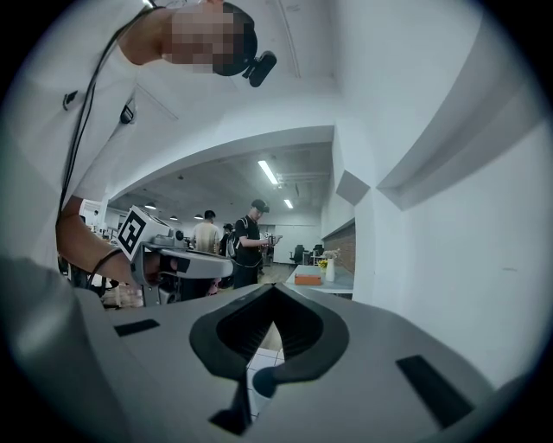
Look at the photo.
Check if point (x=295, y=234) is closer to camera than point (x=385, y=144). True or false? false
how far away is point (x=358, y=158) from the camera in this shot 78.3 cm
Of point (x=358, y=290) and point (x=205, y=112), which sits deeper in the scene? point (x=205, y=112)
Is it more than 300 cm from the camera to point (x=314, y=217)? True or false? true
